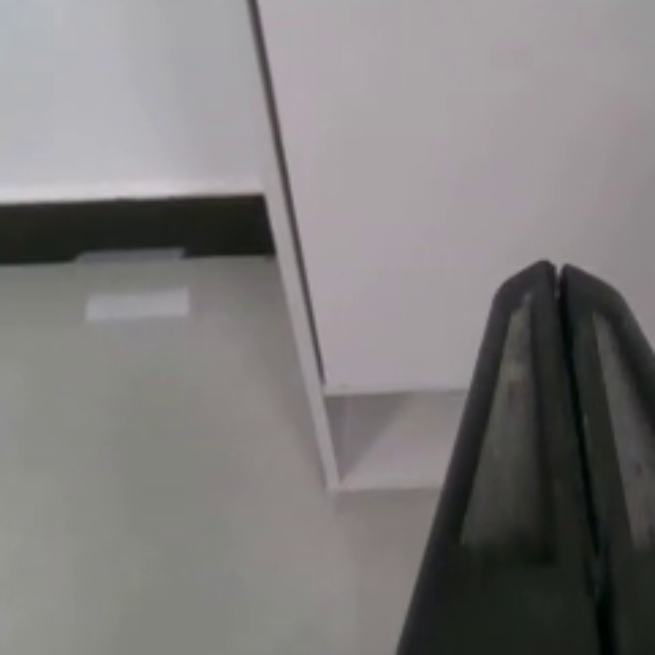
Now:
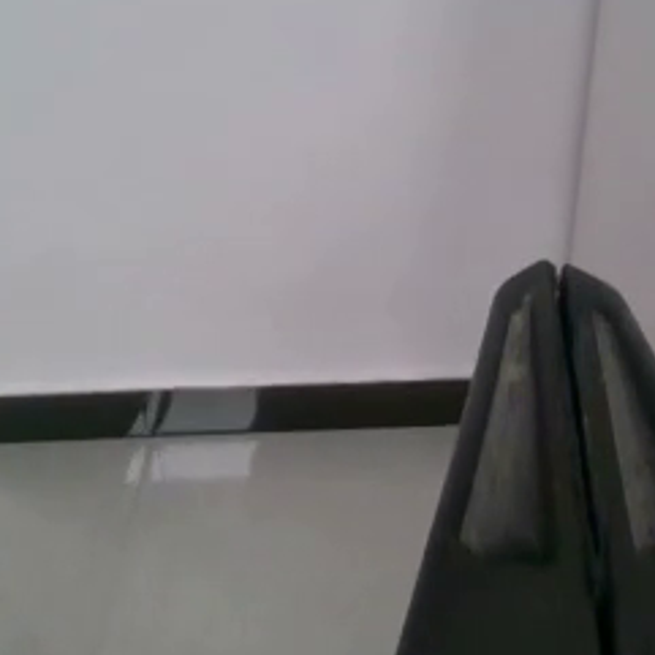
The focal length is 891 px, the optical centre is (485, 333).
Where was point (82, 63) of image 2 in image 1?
out of view
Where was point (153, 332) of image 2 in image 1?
out of view
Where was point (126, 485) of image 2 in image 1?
out of view
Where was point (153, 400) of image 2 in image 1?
out of view
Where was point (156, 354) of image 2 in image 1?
out of view
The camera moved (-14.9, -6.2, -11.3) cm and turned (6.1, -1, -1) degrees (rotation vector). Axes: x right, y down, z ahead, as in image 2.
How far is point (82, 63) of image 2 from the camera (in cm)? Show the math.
Same point in image 1: out of view, so can't triangulate
Estimated depth ~ 45.6 cm
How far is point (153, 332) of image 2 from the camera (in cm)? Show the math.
Same point in image 1: out of view, so can't triangulate
Estimated depth ~ 59.7 cm
